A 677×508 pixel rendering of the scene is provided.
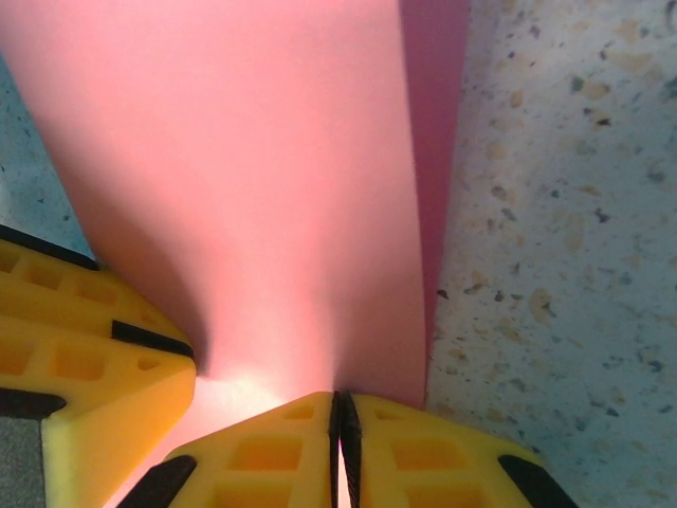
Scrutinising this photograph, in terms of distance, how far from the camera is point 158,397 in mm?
91

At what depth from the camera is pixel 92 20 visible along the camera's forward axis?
0.321 feet

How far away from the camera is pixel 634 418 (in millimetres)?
65

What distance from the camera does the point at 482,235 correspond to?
0.069m

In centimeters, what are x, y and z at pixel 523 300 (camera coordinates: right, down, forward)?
(3.0, 0.7, 6.9)

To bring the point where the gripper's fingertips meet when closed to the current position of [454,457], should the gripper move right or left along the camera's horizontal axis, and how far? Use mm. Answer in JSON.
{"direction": "right", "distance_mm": 17}

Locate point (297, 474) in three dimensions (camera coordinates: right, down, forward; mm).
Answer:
(-6, 31, 58)

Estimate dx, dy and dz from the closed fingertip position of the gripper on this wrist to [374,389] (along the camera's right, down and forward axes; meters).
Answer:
(0.006, -0.007, -0.006)

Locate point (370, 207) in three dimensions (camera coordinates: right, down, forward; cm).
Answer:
(0.6, -0.9, 7.6)

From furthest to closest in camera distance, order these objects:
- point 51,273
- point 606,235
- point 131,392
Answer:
1. point 51,273
2. point 131,392
3. point 606,235

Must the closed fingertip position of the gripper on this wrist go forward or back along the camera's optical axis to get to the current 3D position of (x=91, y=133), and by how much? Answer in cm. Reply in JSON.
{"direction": "forward", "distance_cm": 1.7}

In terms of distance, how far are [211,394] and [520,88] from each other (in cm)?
10.3

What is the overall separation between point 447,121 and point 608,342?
4.3 cm

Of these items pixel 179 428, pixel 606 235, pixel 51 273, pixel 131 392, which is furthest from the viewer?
pixel 179 428

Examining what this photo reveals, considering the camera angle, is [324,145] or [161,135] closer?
[324,145]

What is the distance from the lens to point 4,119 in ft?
0.418

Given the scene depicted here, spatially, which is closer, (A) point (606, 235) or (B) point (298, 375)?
(A) point (606, 235)

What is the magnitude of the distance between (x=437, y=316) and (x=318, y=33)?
5.4 centimetres

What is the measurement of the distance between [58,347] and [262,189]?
0.051m

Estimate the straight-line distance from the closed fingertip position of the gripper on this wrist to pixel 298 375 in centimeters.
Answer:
1.4

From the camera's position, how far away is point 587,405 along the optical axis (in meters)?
0.068

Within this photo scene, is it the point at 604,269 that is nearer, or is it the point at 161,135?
the point at 604,269

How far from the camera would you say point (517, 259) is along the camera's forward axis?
6.7cm

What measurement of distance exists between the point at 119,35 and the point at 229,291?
65 mm

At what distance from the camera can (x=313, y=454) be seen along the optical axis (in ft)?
0.209

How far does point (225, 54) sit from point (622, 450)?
100 millimetres

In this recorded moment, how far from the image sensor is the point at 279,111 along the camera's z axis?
0.079 meters
